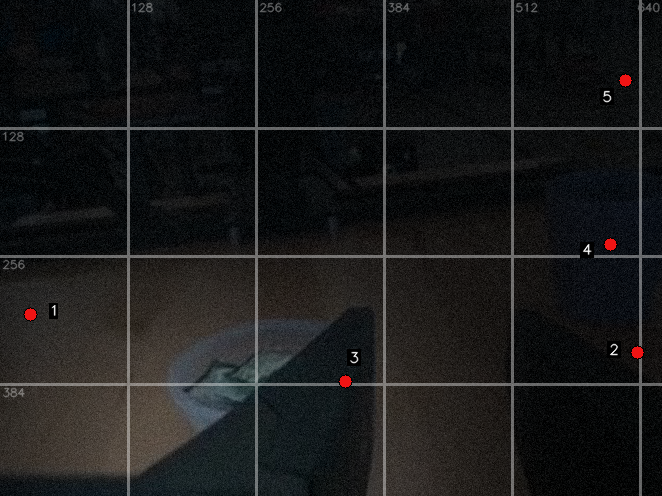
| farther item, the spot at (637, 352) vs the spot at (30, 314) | spot at (30, 314) |
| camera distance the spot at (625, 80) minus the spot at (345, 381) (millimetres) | 4329 |
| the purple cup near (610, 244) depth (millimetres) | 468 |
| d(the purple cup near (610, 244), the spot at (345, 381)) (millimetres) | 436 |
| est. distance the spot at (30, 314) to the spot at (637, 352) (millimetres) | 501 |
